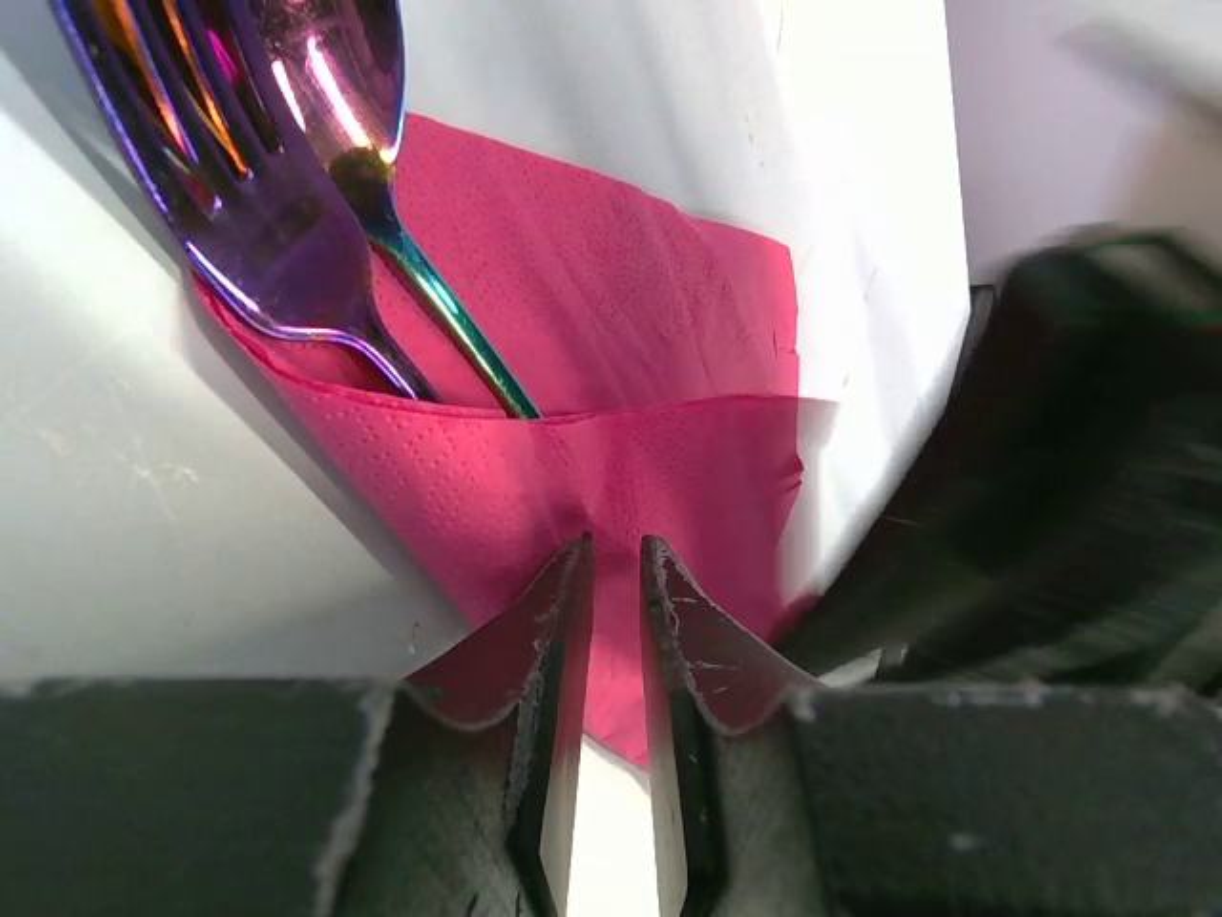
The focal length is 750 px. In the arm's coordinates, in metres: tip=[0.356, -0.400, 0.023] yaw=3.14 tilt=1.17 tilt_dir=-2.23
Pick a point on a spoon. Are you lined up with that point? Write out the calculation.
Spoon: at (354, 88)
Going straight down, the gripper lands at: (576, 537)
Gap right in the picture ≈ -0.053 m
Gap up in the picture ≈ 0.072 m
Picture right, in the arm's axes = (cos(yaw), sin(yaw)) = (cos(3.14), sin(3.14)) = (-1.000, 0.002)
Picture up, in the arm's axes = (-sin(yaw), cos(yaw)) = (-0.002, -1.000)
Move = gap right × picture right + gap up × picture up = -0.053 × (-1.000, 0.002) + 0.072 × (-0.002, -1.000) = (0.053, -0.072) m
Target = tip + move = (0.356, -0.400) + (0.053, -0.072) = (0.409, -0.472) m
Length of the move = √(0.053² + (-0.072)²) = 0.089 m
Lined up (within 0.02 m)? 0.089 ≥ 0.02, so no
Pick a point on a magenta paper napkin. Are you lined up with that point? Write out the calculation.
Magenta paper napkin: at (631, 327)
Going straight down, the gripper lands at: (576, 537)
Gap right in the picture ≈ 0.026 m
Gap up in the picture ≈ 0.045 m
Picture right, in the arm's axes = (cos(yaw), sin(yaw)) = (cos(3.14), sin(3.14)) = (-1.000, 0.002)
Picture up, in the arm's axes = (-sin(yaw), cos(yaw)) = (-0.002, -1.000)
Move = gap right × picture right + gap up × picture up = 0.026 × (-1.000, 0.002) + 0.045 × (-0.002, -1.000) = (-0.026, -0.045) m
Target = tip + move = (0.356, -0.400) + (-0.026, -0.045) = (0.330, -0.445) m
Length of the move = √((-0.026)² + (-0.045)²) = 0.052 m
Lined up (within 0.02 m)? 0.052 ≥ 0.02, so no
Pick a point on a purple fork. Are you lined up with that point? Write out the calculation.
Purple fork: at (230, 191)
Going straight down, the gripper lands at: (576, 537)
Gap right in the picture ≈ -0.070 m
Gap up in the picture ≈ 0.054 m
Picture right, in the arm's axes = (cos(yaw), sin(yaw)) = (cos(3.14), sin(3.14)) = (-1.000, 0.002)
Picture up, in the arm's axes = (-sin(yaw), cos(yaw)) = (-0.002, -1.000)
Move = gap right × picture right + gap up × picture up = -0.070 × (-1.000, 0.002) + 0.054 × (-0.002, -1.000) = (0.070, -0.054) m
Target = tip + move = (0.356, -0.400) + (0.070, -0.054) = (0.426, -0.454) m
Length of the move = √(0.070² + (-0.054)²) = 0.088 m
Lined up (within 0.02 m)? 0.088 ≥ 0.02, so no
